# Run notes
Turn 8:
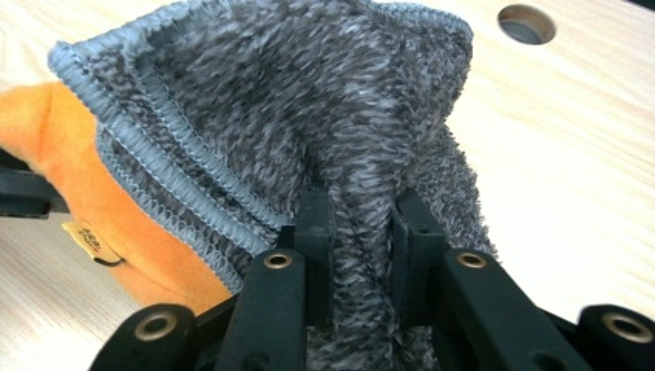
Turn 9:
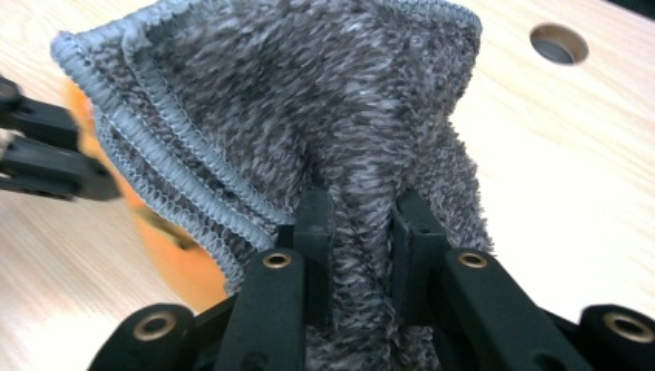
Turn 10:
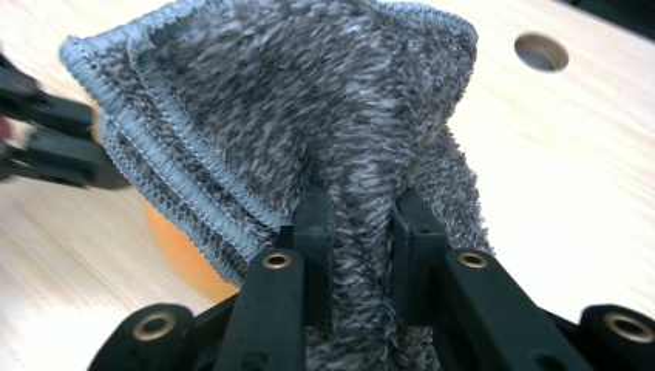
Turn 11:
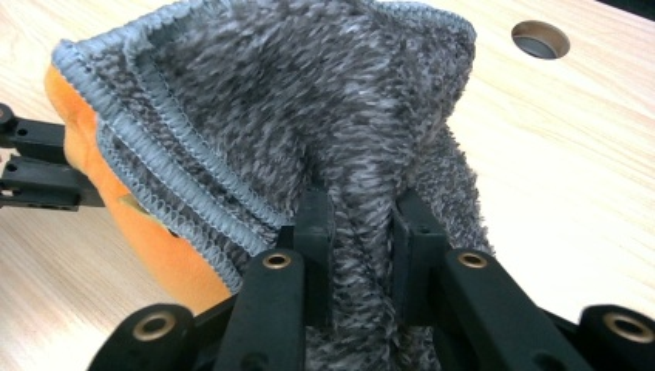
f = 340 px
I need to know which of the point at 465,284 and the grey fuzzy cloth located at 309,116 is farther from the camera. The grey fuzzy cloth located at 309,116 is deeper.
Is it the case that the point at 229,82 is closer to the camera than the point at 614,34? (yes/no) Yes.
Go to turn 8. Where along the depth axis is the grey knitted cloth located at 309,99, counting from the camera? Maybe 8.9 centimetres.
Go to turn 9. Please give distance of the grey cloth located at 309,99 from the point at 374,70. Somewhere around 1.8 centimetres.
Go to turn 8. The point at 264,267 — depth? 6.7 centimetres from the camera.
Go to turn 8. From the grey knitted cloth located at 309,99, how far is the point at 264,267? About 4.6 centimetres, straight-line.
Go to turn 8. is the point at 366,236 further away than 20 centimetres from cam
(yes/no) No.
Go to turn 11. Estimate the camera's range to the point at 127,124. About 7.6 centimetres from the camera.
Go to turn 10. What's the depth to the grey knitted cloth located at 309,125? Around 9.3 centimetres.
